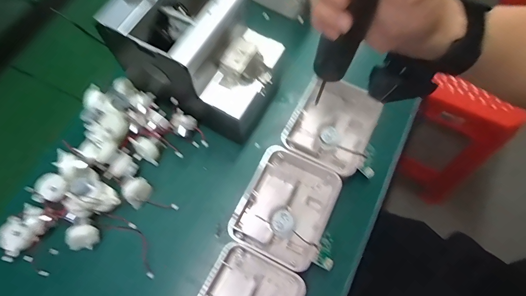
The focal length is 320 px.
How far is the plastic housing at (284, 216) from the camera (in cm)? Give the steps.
Edge pixels: (314, 162), (267, 257)
Actual size ≈ 13.2 cm
Size in pixels = √((314 − 267)² + (257 − 162)²) = 106 px
Depth = focal length × actual size / size in pixels = 320 × 13.2 / 106 = 39.8 cm
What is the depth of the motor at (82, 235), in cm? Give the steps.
Edge pixels: (64, 237), (100, 237)
Actual size ≈ 4.3 cm
Size in pixels = 100 − 64 = 36 px
Depth = focal length × actual size / size in pixels = 320 × 4.3 / 36 = 38.2 cm
